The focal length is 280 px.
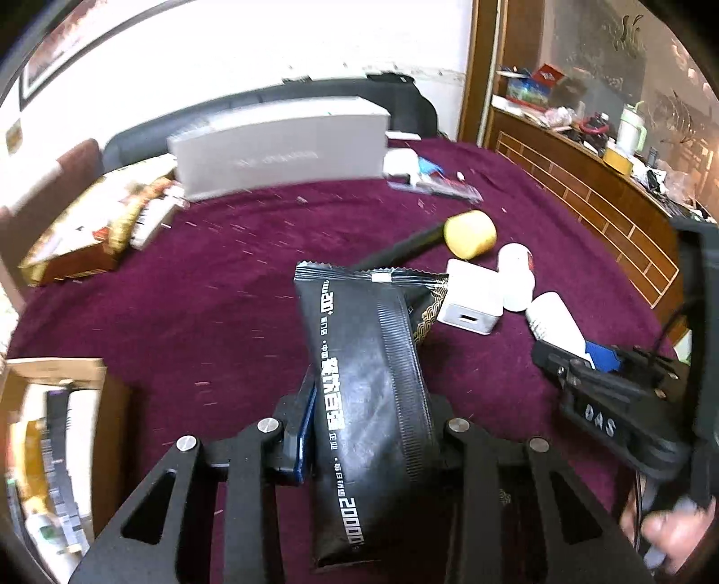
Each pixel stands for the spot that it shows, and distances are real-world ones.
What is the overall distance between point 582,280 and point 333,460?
0.318m

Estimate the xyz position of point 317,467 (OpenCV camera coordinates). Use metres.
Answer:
(-0.013, 0.049, 0.071)

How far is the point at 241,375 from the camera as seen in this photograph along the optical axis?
6.35 inches

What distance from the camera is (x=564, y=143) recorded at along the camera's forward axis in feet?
2.121

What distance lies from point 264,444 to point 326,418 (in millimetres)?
21

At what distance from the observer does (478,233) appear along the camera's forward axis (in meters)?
0.221

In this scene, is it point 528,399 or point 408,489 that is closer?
point 408,489

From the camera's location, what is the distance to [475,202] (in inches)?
13.01

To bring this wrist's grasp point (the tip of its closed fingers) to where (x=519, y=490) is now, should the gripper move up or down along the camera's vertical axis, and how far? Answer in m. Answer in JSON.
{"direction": "down", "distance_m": 0.018}

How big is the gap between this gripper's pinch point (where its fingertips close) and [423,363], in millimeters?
59

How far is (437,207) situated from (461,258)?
0.100m

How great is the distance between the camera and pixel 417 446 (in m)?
0.070

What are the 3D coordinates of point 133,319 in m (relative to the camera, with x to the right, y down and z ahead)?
(-0.203, 0.014, 0.183)

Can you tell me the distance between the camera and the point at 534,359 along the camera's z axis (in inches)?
6.73

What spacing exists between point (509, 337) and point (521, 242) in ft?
0.489

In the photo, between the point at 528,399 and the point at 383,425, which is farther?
the point at 528,399

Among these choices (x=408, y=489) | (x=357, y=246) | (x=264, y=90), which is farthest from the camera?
(x=264, y=90)

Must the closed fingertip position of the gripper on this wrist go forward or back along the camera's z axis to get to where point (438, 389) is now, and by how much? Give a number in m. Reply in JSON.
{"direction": "forward", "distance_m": 0.031}

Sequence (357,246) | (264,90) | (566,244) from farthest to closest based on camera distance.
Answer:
(264,90), (566,244), (357,246)

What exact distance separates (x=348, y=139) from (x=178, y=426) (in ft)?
1.136

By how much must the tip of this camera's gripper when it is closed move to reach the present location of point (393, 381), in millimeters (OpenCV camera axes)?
(10, -10, -47)

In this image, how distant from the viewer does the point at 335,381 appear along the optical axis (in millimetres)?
85

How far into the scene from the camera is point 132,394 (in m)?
0.140

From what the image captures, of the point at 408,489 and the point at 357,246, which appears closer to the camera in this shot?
the point at 408,489

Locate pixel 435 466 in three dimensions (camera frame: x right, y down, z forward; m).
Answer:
(0.021, 0.046, 0.066)

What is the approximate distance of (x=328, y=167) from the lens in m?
0.329

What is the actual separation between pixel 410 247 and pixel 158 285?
0.241m
